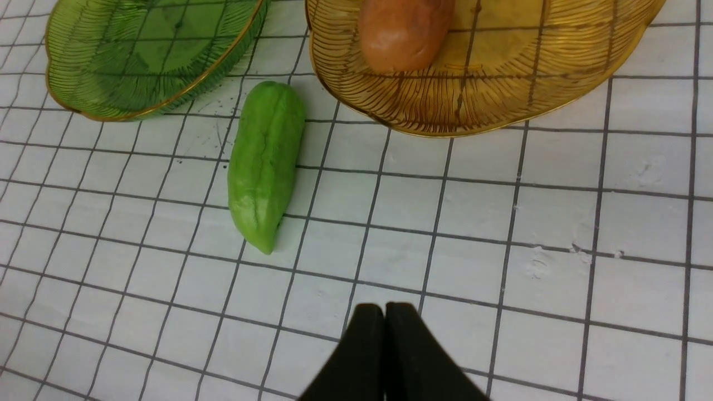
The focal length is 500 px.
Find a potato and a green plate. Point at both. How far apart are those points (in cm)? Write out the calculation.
Potato: pixel (404, 25), depth ≈ 34.0 cm
Green plate: pixel (142, 53), depth ≈ 49.7 cm
Difference across the image ≈ 24.7 cm
Depth difference = 49.7 − 34.0 = 15.7 cm
Distance = √(difference across the image² + depth difference²) = √(24.7² + 15.7²) = 29.3 cm
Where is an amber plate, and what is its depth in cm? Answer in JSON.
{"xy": [533, 50], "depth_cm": 35.6}
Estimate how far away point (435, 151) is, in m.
0.357
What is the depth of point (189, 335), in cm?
37.5
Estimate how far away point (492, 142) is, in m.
0.345
